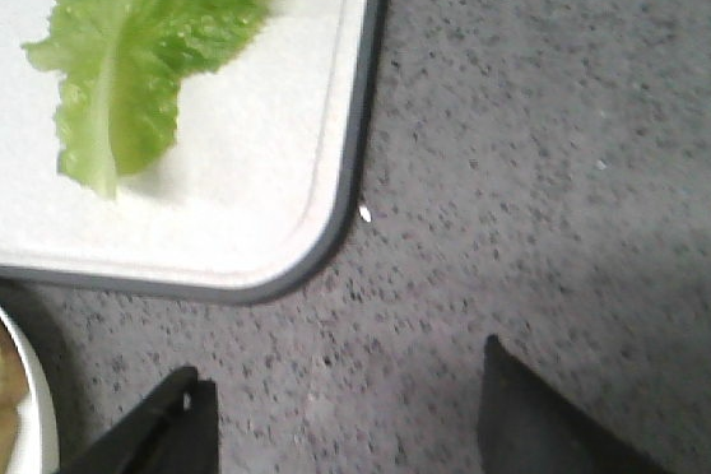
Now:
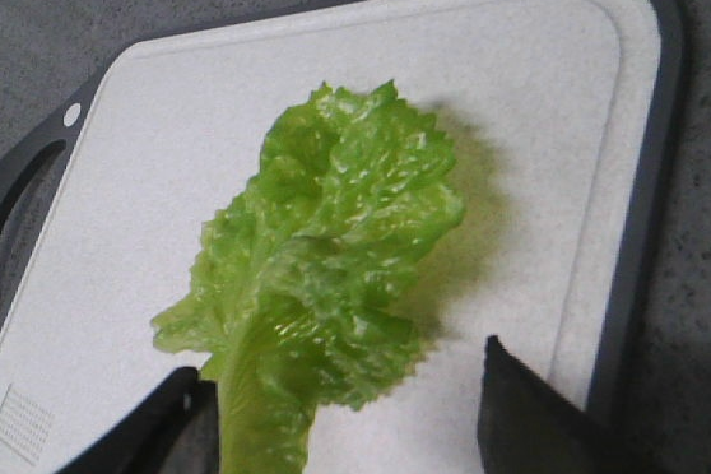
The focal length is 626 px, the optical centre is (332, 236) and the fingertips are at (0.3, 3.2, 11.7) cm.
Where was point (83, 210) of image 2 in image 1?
out of view
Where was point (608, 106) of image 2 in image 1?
out of view
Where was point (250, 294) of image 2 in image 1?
[120, 6]
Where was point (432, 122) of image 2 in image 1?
out of view
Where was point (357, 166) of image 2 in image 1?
out of view
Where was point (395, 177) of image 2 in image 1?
out of view
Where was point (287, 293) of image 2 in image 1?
out of view
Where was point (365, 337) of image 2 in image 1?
out of view
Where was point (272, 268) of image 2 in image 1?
out of view
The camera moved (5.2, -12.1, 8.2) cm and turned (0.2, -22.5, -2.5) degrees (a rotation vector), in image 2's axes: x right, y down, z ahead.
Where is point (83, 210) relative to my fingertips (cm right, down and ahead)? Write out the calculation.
In image 1: out of view, so can't triangulate
Depth: about 32.7 cm
Right of the camera = (x - centre x) * depth / focal length = (83 - 332) * 32.7 / 626 = -13.0 cm
Down from the camera = (y - centre y) * depth / focal length = (210 - 236) * 32.7 / 626 = -1.4 cm
Offset = (right, down, depth) - fingertips = (-13.0, -1.4, 32.7) - (0.3, 3.2, 11.7) = (-13.3, -4.6, 21.0) cm
If I closed now, would that point be between the fingertips? no
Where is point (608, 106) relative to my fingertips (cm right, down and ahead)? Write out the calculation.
In image 1: out of view, so can't triangulate
Depth: about 17.2 cm
Right of the camera = (x - centre x) * depth / focal length = (608 - 332) * 17.2 / 626 = 7.6 cm
Down from the camera = (y - centre y) * depth / focal length = (106 - 236) * 17.2 / 626 = -3.6 cm
Offset = (right, down, depth) - fingertips = (7.6, -3.6, 17.2) - (0.3, 3.2, 11.7) = (7.3, -6.8, 5.5) cm
If I closed now, would that point be between the fingertips? no
